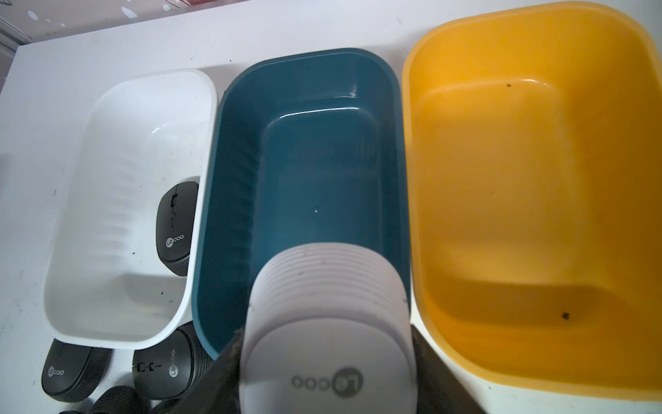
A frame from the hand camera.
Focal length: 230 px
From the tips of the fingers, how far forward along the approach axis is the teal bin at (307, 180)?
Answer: 171mm.
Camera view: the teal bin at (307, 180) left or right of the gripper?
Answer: Left.
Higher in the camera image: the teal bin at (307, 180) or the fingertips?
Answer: The teal bin at (307, 180).
